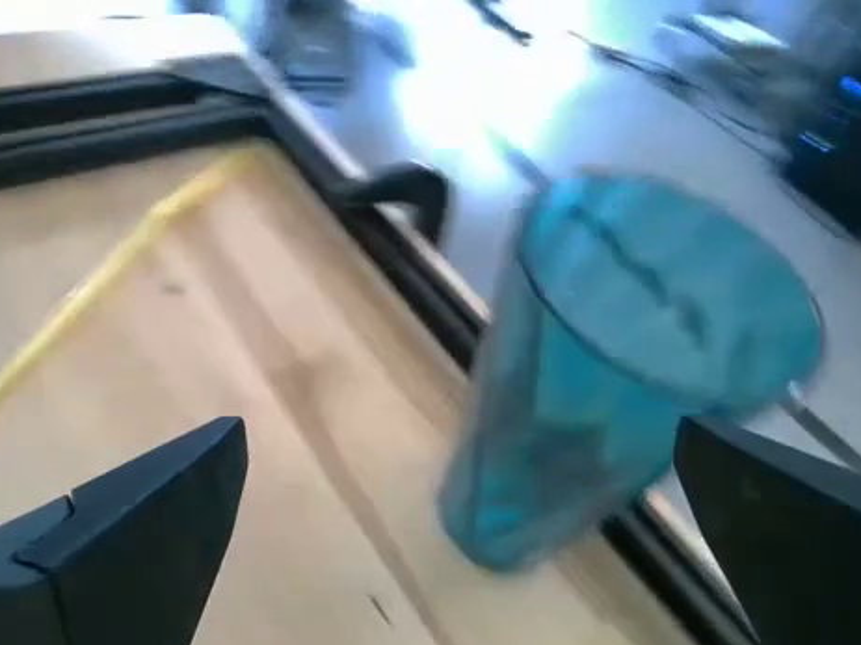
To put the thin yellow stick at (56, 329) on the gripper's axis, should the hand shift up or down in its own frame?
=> Down
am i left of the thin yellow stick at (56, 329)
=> No
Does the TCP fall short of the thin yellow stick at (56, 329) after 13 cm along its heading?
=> Yes
